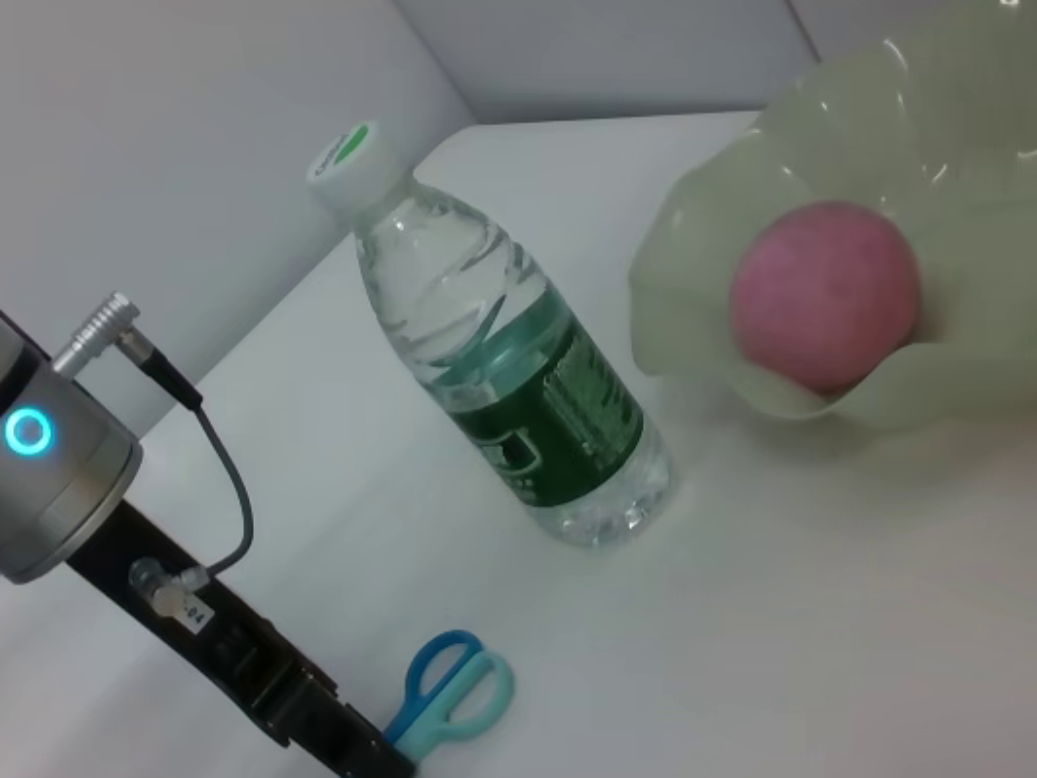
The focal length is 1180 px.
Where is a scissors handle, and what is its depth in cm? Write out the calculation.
Pixel: (433, 726)
Opposite edges: (414, 759), (507, 665)
Size in the image = sqrt((507 - 414)^2 + (759 - 665)^2) = 132 px
Actual size ≈ 4.7 cm
Depth = focal length * actual size / size in the image = 1180 * 4.7 / 132 = 42.0 cm
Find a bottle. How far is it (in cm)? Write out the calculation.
Pixel: (472, 314)
Opposite edges: (337, 141), (638, 529)
Size in the image = sqrt((638 - 337)^2 + (529 - 141)^2) = 491 px
Actual size ≈ 18.0 cm
Depth = focal length * actual size / size in the image = 1180 * 18.0 / 491 = 43.3 cm
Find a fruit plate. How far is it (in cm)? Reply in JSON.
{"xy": [913, 129], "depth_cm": 47.8}
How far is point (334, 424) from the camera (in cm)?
67.5
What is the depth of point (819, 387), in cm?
41.9
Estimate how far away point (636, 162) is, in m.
0.683
